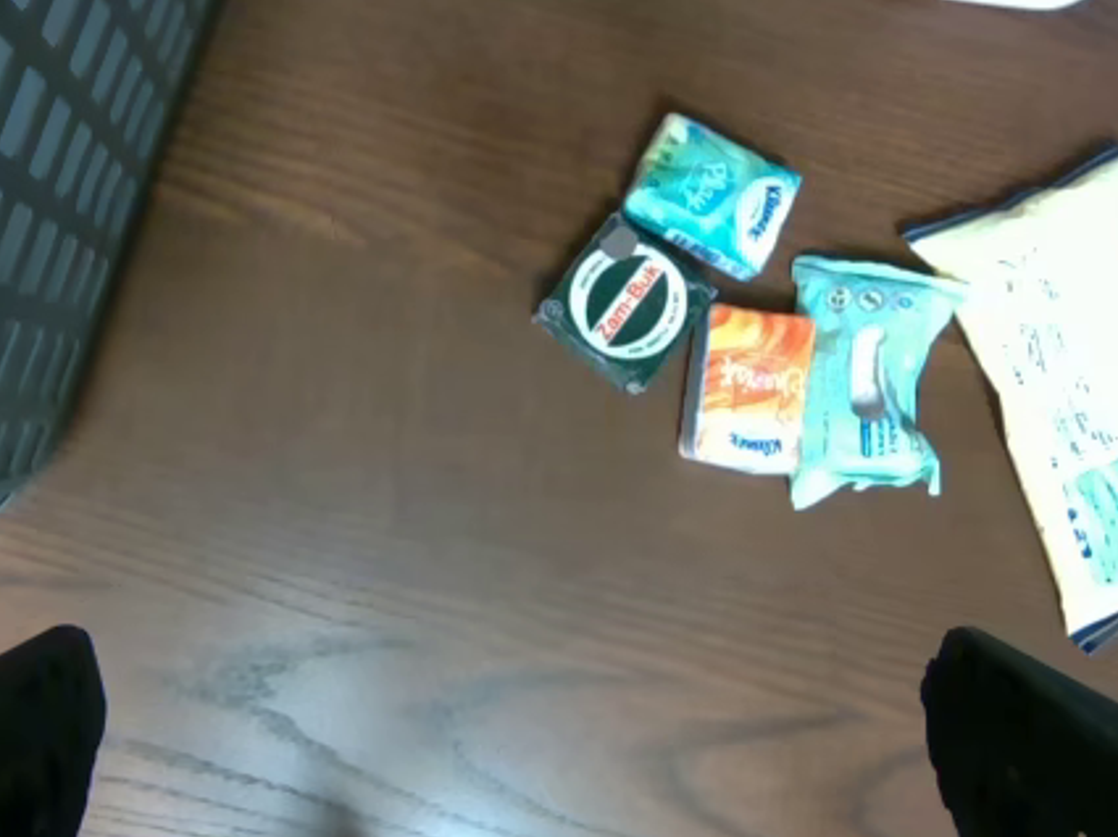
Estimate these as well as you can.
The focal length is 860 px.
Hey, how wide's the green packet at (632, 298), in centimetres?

Approx. 6.3 centimetres

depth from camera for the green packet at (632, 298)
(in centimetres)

Approx. 40.3 centimetres

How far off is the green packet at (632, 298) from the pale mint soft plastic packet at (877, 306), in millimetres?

Approx. 116 millimetres

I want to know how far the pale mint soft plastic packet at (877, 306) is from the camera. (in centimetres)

Approx. 40.2 centimetres

